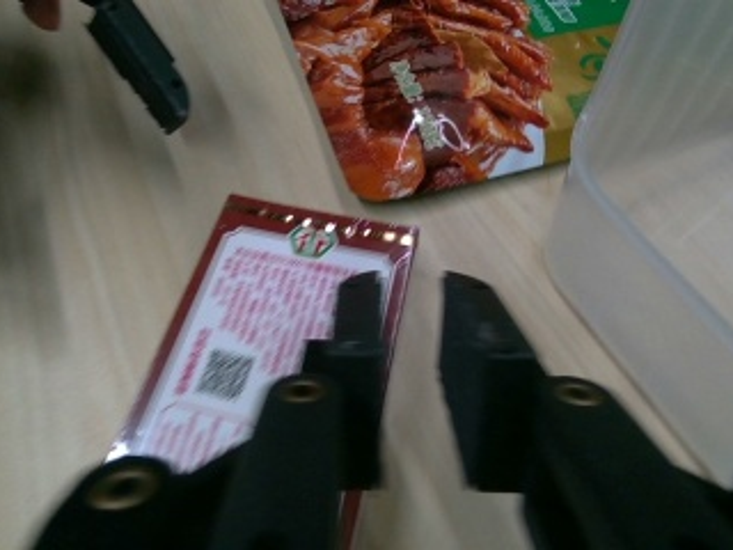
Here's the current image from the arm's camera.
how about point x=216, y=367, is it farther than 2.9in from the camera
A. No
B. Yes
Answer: B
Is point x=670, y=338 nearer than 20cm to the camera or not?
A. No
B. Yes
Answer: B
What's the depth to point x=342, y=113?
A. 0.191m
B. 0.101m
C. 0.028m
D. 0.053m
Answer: A
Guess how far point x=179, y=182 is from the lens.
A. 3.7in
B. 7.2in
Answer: B
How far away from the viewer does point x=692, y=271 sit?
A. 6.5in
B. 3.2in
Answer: A
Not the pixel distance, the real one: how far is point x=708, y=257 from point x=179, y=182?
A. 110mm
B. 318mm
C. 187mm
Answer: C
